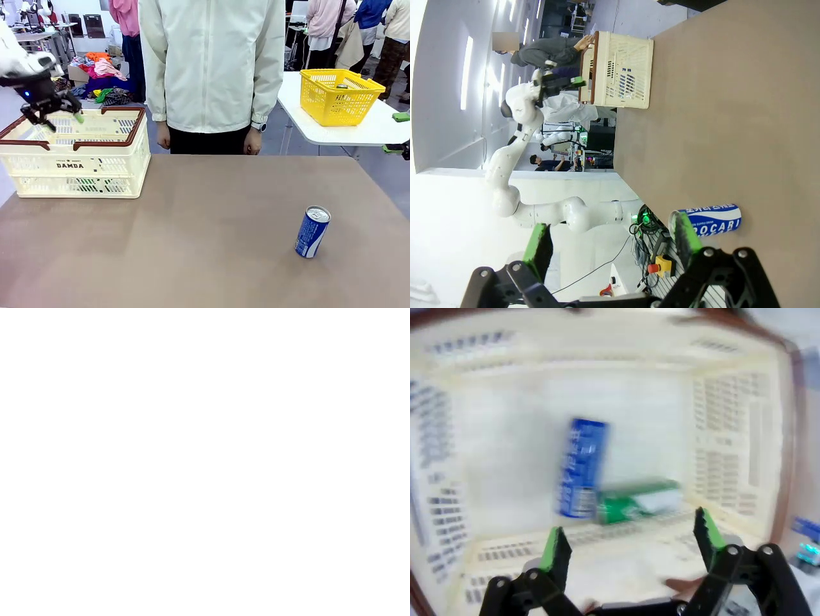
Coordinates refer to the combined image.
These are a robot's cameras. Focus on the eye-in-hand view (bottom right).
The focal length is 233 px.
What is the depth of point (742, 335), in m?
0.17
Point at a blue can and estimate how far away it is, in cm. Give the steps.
Location: (581, 468)
Edges: (574, 518), (589, 420)
Apparent size = √((589 - 574)² + (518 - 420)²) = 99 px
True size ≈ 12.7 cm
Distance from the camera = focal length × true size / apparent size = 233 × 12.7 / 99 = 29.9 cm
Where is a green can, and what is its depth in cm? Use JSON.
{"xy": [637, 499], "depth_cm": 32.6}
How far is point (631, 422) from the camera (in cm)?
35.4
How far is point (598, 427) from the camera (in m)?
0.29
